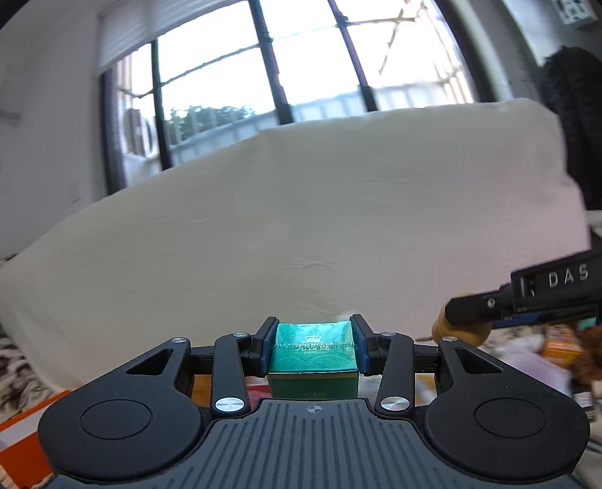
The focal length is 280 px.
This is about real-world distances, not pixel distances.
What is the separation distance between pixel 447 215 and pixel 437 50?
123.9cm

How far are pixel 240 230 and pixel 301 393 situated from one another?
40.8cm

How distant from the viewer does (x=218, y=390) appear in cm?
6.6

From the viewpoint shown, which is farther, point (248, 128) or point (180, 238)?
point (248, 128)

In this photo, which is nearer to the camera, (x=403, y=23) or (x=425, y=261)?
(x=425, y=261)

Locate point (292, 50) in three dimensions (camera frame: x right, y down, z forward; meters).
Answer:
(-0.094, -0.864, 0.938)

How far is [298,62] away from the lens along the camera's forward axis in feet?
3.090

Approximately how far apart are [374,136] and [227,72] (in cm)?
107.1

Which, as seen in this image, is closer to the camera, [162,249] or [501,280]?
[501,280]

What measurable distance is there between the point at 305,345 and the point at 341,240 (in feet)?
1.162

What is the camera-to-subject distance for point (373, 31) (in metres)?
1.081

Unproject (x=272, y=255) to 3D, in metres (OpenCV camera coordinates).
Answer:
(-0.072, -0.004, 0.476)

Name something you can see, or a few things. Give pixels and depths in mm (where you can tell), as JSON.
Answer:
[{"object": "big cream cushion", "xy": [301, 226], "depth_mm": 473}, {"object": "barred window", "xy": [282, 75]}, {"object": "shiny green box", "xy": [314, 354], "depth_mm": 114}, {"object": "orange box", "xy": [30, 425]}, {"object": "gourd", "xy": [457, 331]}]

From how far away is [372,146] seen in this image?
46.1 cm

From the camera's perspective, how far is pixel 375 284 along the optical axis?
45.2 cm

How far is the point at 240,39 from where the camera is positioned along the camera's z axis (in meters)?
1.045

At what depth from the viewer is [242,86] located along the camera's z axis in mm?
1101

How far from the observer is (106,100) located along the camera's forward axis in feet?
3.100
